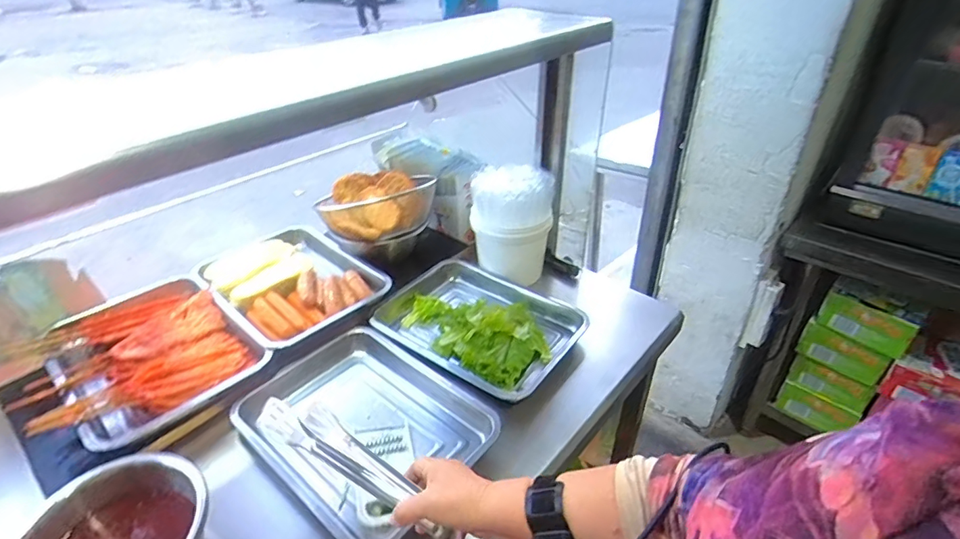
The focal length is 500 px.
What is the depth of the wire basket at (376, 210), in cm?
103.9
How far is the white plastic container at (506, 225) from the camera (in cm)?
101.5
